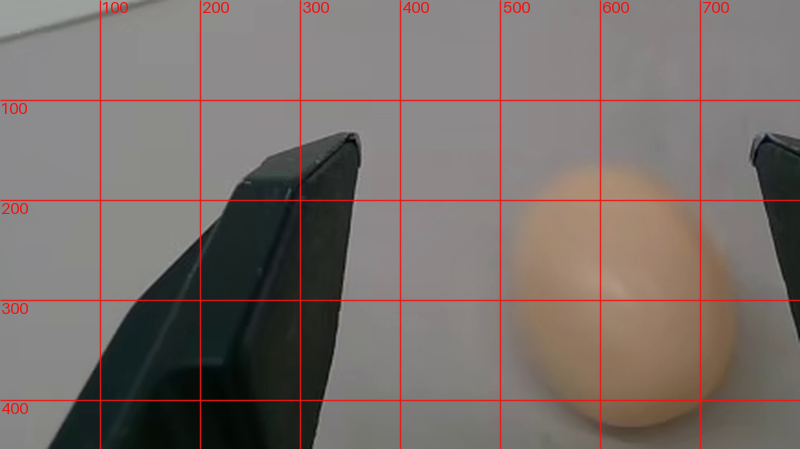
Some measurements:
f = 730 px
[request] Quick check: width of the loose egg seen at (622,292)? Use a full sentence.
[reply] To fit around the loose egg seen at (622,292), the fingers should spread 4.0 centimetres.
